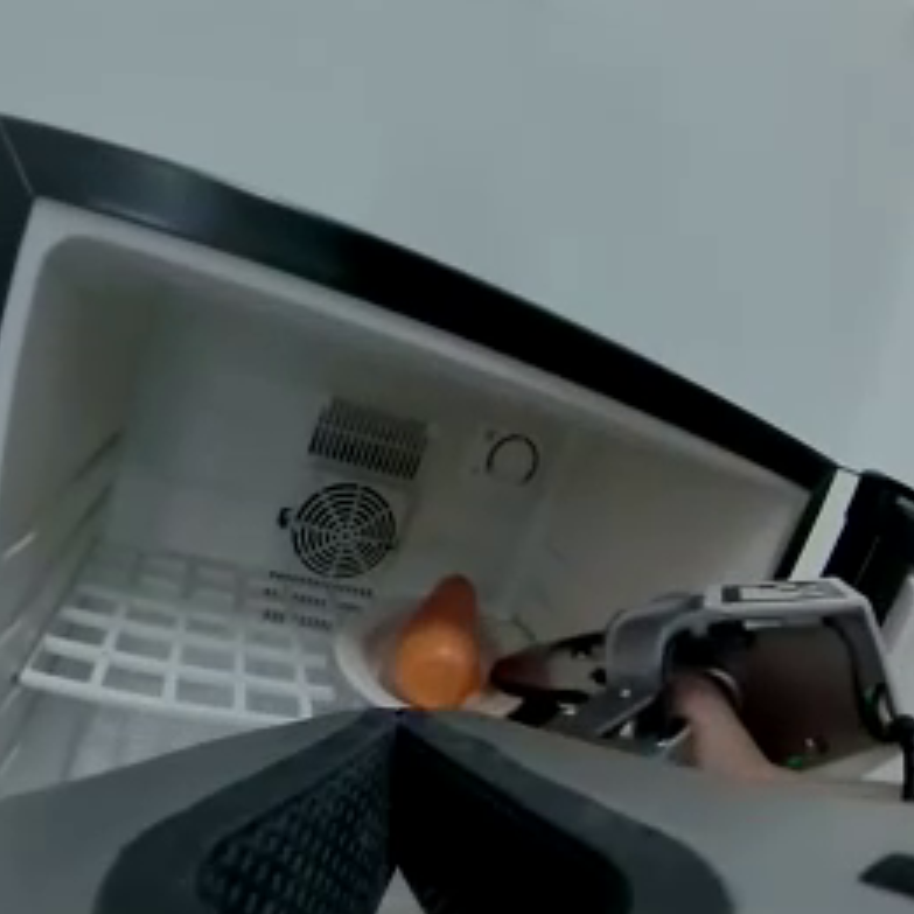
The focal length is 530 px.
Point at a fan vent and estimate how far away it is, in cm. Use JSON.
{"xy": [348, 523], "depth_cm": 40.5}
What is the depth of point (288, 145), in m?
0.451
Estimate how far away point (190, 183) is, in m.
0.141
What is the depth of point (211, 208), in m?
0.145
